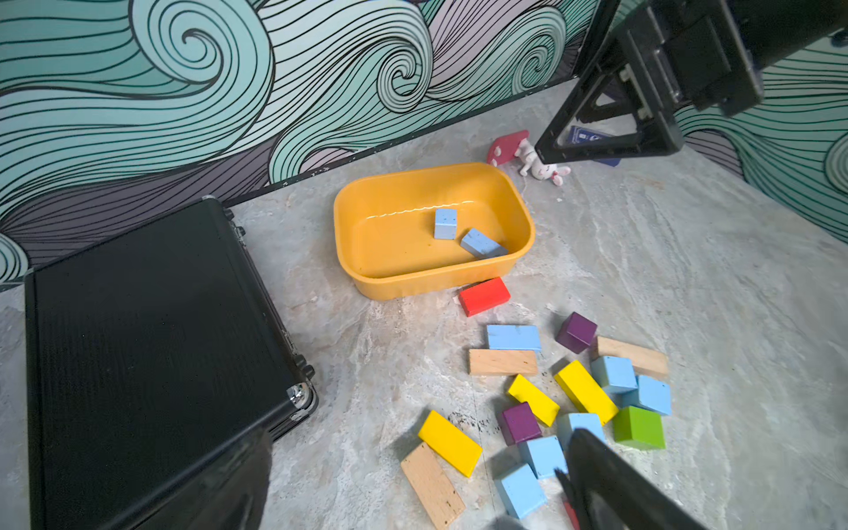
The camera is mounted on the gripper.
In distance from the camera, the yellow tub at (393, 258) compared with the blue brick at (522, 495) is farther.
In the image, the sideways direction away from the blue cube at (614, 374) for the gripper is left.
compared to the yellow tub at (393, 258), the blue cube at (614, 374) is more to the right in this shot.
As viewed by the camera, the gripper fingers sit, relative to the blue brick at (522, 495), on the left.
